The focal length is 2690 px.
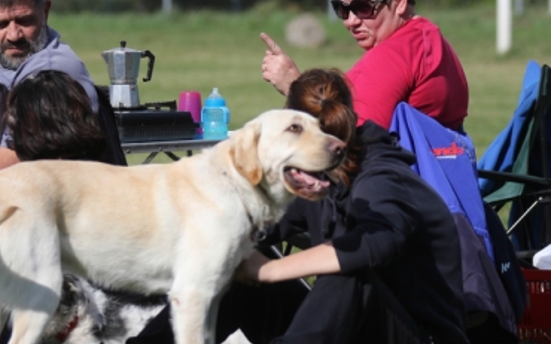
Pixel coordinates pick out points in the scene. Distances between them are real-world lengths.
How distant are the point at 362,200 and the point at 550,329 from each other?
2.92m

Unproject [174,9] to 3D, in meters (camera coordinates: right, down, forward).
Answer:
(-2.05, -3.30, 54.60)

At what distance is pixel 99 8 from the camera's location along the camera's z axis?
5529 centimetres

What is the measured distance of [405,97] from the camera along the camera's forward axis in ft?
33.8

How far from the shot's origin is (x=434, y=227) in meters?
8.91

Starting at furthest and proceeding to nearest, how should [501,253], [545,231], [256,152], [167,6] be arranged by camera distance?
[167,6] > [545,231] > [501,253] > [256,152]

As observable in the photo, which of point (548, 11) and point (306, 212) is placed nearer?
point (306, 212)

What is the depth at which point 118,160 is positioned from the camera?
9751 millimetres

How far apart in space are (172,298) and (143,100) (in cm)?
1874

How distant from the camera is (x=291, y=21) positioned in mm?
44183

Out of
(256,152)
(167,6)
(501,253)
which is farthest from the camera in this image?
(167,6)

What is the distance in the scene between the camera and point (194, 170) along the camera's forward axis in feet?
27.5

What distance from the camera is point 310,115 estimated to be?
8.49 metres

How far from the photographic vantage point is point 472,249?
953 centimetres

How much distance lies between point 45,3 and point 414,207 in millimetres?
2848

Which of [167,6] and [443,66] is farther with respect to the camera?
[167,6]

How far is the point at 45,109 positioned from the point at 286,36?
115 feet

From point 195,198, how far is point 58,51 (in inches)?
96.2

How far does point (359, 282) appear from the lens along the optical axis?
8.48 m

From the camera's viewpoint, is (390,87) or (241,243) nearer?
(241,243)

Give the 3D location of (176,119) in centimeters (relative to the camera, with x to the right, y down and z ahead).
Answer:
(-43, -23, 1170)

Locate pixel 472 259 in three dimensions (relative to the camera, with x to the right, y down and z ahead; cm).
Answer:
(70, 31, 952)

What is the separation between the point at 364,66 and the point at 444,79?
1.04 ft
